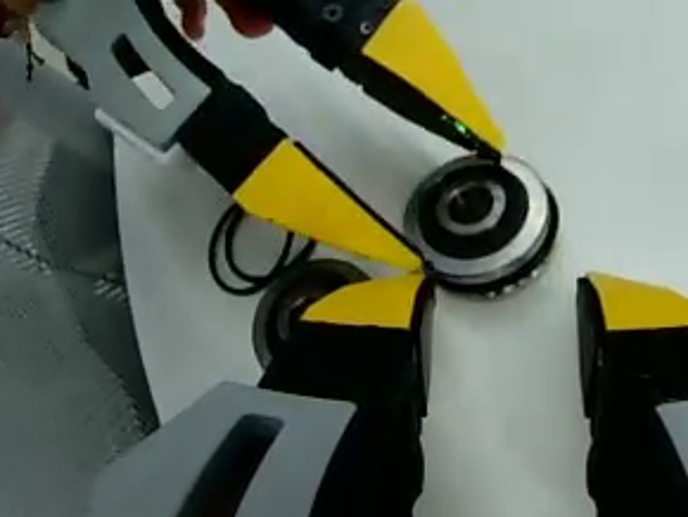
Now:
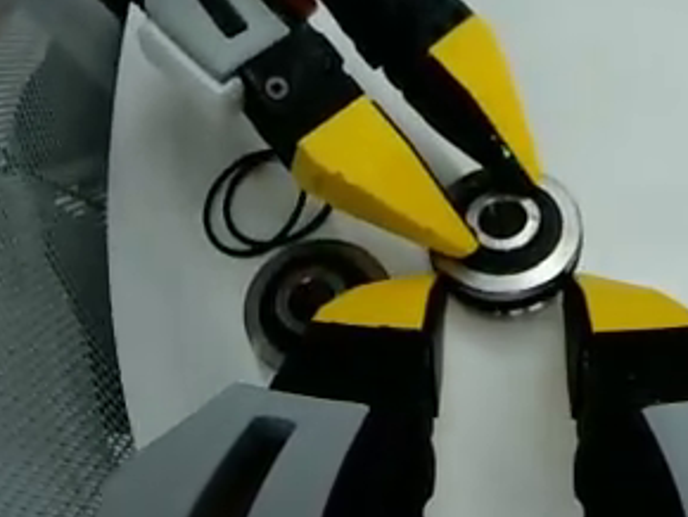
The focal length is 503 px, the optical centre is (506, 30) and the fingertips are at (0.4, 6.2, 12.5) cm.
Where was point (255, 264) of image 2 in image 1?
[258, 297]
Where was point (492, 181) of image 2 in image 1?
[455, 171]
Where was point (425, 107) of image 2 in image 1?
[386, 97]
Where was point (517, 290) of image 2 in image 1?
[495, 270]
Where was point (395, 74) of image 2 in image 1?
[350, 71]
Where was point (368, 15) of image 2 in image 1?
[307, 25]
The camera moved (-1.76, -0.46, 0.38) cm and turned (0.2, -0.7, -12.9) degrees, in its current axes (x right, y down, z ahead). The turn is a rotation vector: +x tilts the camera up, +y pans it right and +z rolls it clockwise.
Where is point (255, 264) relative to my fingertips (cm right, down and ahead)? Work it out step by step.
Match in image 1: (258, 297)
Lens distortion: too large to triangulate
Depth ≈ 13.1 cm
Right of the camera ≈ -7.9 cm
Down from the camera ≈ 7.3 cm
From the fingertips = (right, down, depth) − fingertips = (-7.9, 7.3, 13.1) − (0.4, 6.2, 12.5) = (-8.3, 1.1, 0.6) cm
Between the fingers? no
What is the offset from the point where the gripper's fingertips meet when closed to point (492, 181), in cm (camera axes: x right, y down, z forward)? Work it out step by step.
Match in image 1: (455, 171)
Lens distortion: small
Corrected for the turn = (455, 171) rotated by (-0.2, 0.7, 12.9) degrees = (431, 158)
Shift in x = 431 − 492 = -61 px
Pixels from centre = 431 − 506 = -75 px
Depth = (focal length × move right − pixels from centre × move ahead) ÷ shift = (503 × (-1.76) − (-75) × 0.38) ÷ (-61) = (-885.28 − (-28.5)) ÷ (-61) = -856.78 ÷ (-61) = 14.0 cm
Right of the camera ≈ -0.4 cm
Down from the camera ≈ 4.4 cm
From the fingertips = (right, down, depth) − fingertips = (-0.4, 4.4, 14.0) − (0.4, 6.2, 12.5) = (-0.8, -1.8, 1.5) cm
Between the fingers? no
